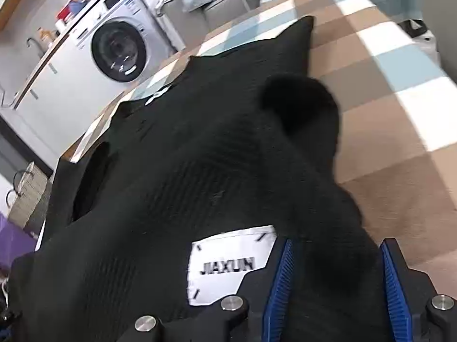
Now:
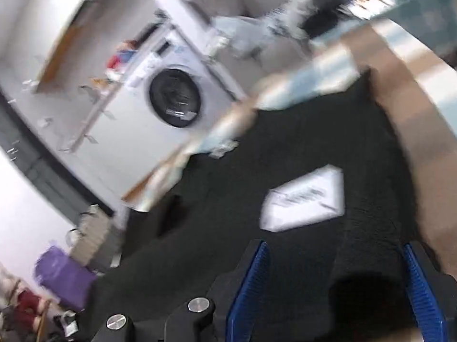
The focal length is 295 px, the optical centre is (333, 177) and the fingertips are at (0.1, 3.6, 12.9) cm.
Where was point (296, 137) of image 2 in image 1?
[228, 83]
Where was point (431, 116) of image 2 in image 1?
[368, 67]
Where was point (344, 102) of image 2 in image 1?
[281, 49]
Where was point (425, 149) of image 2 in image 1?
[356, 97]
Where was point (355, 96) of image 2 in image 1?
[293, 44]
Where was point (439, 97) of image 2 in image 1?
[378, 51]
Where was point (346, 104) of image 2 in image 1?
[279, 49]
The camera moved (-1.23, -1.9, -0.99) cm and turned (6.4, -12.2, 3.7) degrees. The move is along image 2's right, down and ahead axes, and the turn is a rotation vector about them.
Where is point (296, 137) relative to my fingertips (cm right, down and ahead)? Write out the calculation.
Match in image 1: (228, 83)
Lens distortion: too large to triangulate
Depth ~ 31.6 cm
Right of the camera = (x - centre x) * depth / focal length = (296 - 333) * 31.6 / 295 = -4.0 cm
Down from the camera = (y - centre y) * depth / focal length = (137 - 177) * 31.6 / 295 = -4.3 cm
From the fingertips = (right, down, depth) - fingertips = (-4.0, -4.3, 31.6) - (0.1, 3.6, 12.9) = (-4.1, -7.9, 18.7) cm
Between the fingers? no
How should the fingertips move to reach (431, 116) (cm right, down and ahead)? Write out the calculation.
Match in image 1: (368, 67)
Lens distortion: too large to triangulate
Depth ~ 25.1 cm
Right of the camera ~ 8.8 cm
Down from the camera ~ -5.4 cm
From the fingertips = (right, down, depth) - fingertips = (8.8, -5.4, 25.1) - (0.1, 3.6, 12.9) = (8.7, -9.0, 12.2) cm
Between the fingers? no
